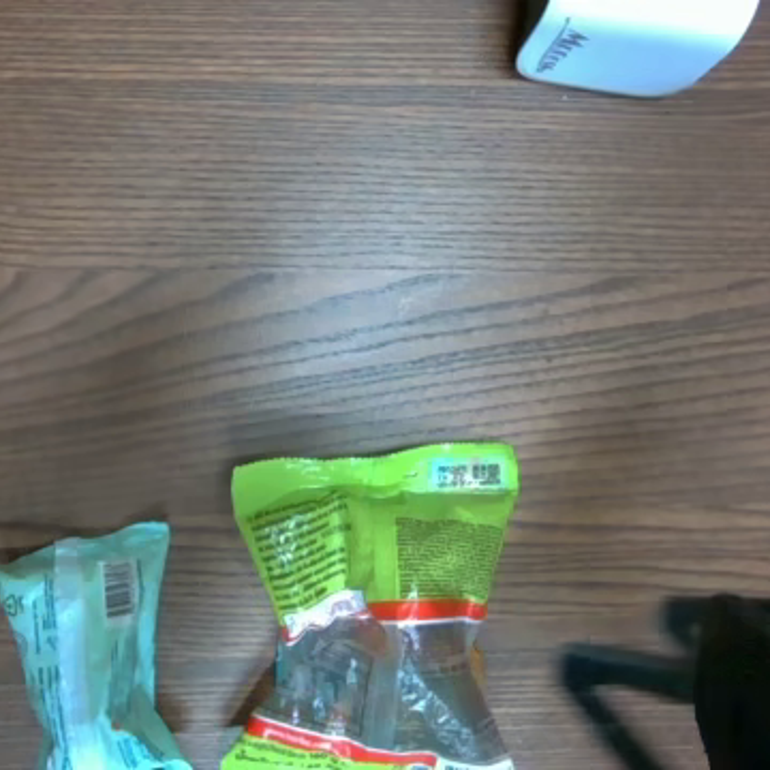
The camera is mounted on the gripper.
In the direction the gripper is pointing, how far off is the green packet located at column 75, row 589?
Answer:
About 6.6in.
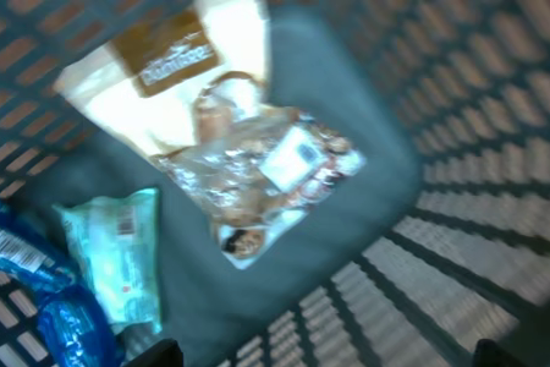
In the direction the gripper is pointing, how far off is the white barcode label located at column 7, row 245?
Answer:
About 7.4in.
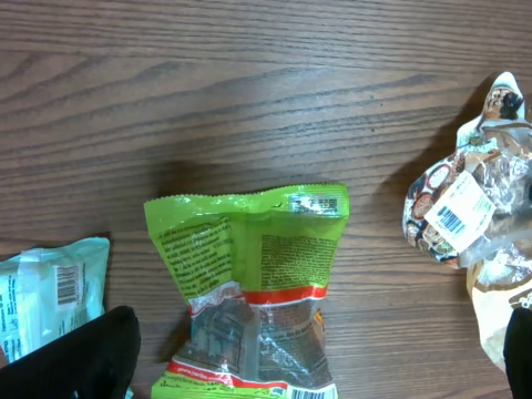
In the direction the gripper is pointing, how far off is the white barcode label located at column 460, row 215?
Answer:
About 5.9in.
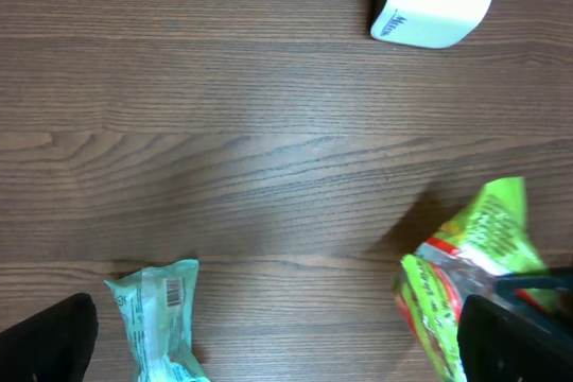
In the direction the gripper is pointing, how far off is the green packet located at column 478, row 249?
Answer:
About 6.0in.
